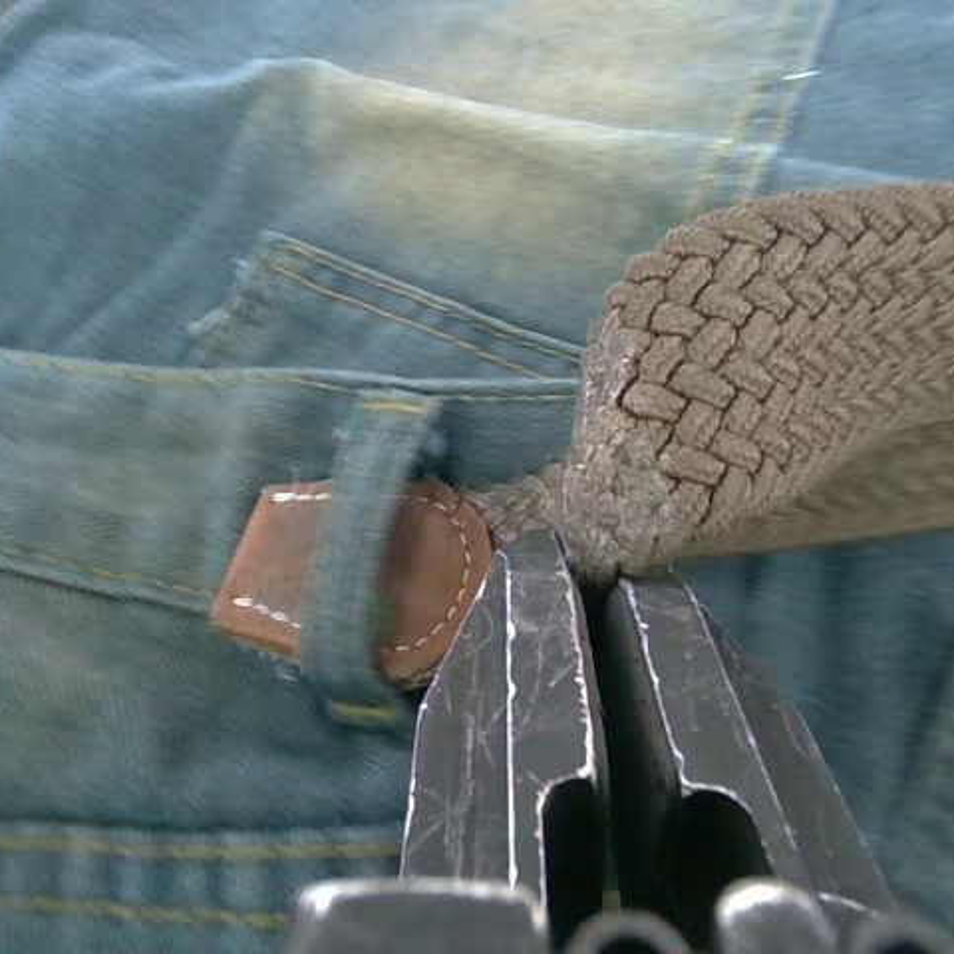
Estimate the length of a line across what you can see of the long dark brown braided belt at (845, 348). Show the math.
Physical size ≈ 4.8 cm
Edge pixels: (823, 194), (874, 536)
Size in pixels = √((874 - 823)² + (536 - 194)²) = 346 px
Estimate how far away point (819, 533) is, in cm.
11.0
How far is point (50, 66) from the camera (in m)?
0.201
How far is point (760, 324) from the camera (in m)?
0.095
